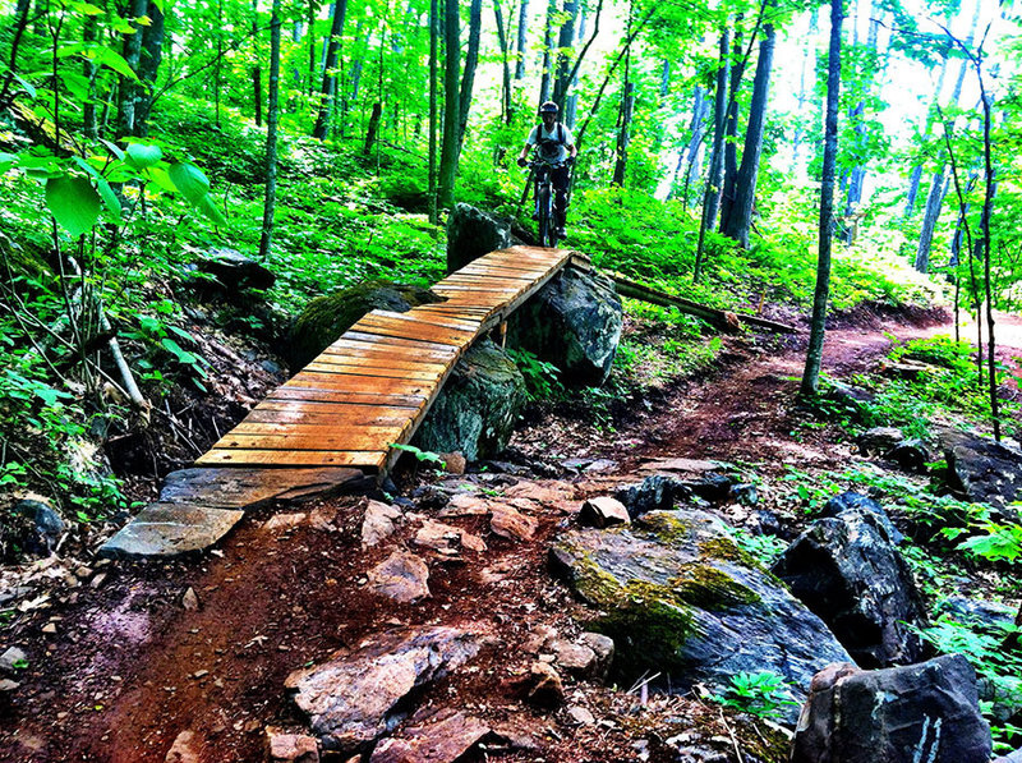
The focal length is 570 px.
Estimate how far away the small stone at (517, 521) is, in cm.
373.3
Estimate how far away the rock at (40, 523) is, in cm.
269.9
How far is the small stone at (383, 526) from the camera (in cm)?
332.8
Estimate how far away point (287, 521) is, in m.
3.18
